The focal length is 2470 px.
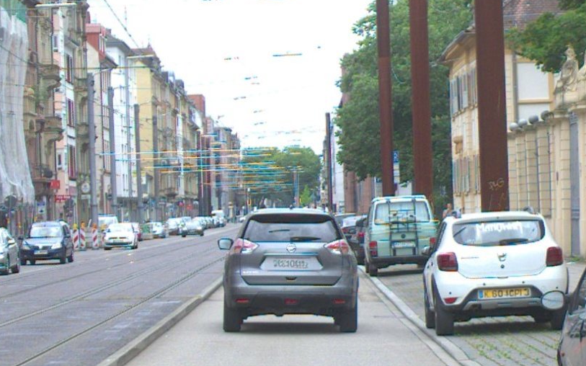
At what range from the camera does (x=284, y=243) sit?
32336 millimetres

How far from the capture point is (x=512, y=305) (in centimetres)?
3115

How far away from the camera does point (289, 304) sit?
106 feet

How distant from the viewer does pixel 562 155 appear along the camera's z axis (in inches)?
2892

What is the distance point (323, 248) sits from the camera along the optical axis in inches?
1271
